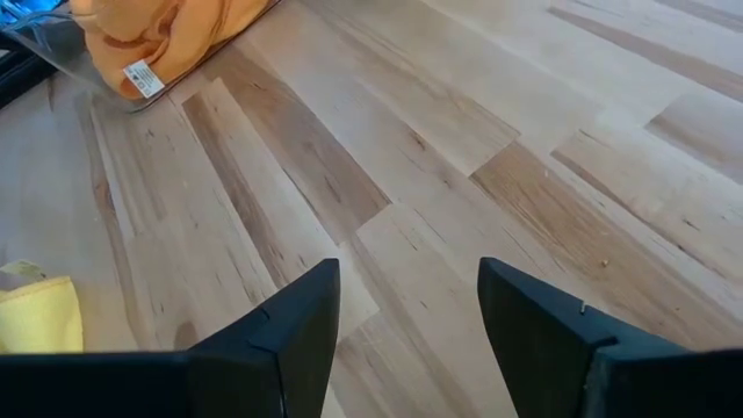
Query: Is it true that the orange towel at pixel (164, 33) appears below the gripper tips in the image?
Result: No.
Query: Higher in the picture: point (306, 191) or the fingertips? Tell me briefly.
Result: Point (306, 191) is higher in the picture.
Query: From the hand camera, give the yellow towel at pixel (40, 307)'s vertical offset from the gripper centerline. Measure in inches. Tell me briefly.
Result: About 3.2 inches down.
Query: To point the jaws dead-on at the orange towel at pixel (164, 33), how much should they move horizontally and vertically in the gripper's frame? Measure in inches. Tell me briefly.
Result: Go 8.2 inches left and 3.4 inches up.
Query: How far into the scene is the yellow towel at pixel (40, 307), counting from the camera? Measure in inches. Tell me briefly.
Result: Estimated at 9.1 inches.
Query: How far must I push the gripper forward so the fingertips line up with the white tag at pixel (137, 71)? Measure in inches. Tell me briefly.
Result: About 10.6 inches.
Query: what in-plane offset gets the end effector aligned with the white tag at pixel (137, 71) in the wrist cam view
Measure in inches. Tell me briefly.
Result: Approximately 9.2 inches left and 2.1 inches up.
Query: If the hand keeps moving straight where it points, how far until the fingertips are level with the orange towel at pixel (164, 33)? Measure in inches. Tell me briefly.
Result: It's 11.1 inches.
